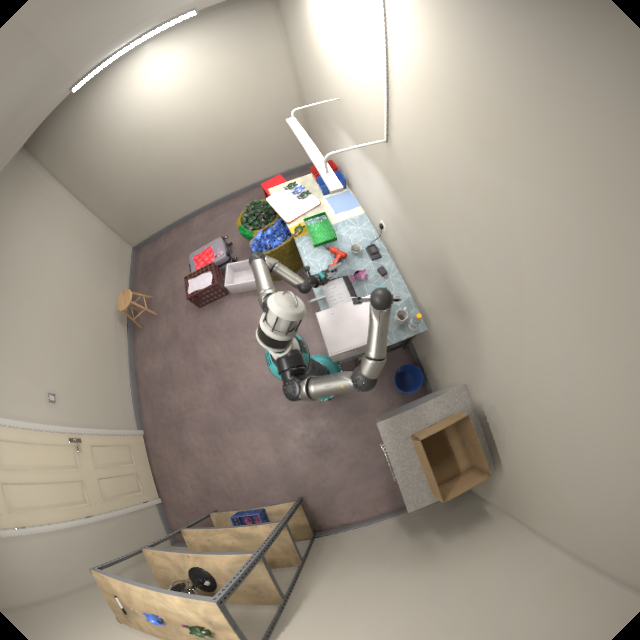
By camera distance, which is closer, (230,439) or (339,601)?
(339,601)

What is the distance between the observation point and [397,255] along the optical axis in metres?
1.797

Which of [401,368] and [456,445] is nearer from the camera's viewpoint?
[456,445]

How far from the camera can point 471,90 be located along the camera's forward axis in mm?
458

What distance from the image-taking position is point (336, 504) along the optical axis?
1.940 meters

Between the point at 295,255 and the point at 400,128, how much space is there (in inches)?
66.35

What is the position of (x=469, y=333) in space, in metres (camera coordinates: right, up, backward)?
(0.741, -0.067, -1.147)

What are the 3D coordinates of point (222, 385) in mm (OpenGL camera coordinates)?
(-992, -666, -2473)

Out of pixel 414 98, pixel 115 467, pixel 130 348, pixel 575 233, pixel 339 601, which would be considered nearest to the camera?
pixel 575 233

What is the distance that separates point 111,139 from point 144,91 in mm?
690

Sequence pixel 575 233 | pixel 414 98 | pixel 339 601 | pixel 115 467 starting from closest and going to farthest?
1. pixel 575 233
2. pixel 414 98
3. pixel 339 601
4. pixel 115 467

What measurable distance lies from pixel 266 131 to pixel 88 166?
2307mm

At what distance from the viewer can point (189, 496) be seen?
210.9 cm

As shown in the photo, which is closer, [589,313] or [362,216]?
[589,313]

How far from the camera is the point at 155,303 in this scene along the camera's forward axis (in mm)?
2974

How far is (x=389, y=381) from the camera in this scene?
2250 mm

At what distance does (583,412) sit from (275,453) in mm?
2308

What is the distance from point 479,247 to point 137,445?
3486 millimetres

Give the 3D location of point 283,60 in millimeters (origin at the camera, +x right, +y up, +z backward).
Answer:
(-388, 2758, -1772)

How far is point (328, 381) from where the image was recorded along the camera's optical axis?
2.891ft

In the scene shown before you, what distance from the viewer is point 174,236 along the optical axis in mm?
3331

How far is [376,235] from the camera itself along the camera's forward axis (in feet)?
6.497

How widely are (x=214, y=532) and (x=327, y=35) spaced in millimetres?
3596
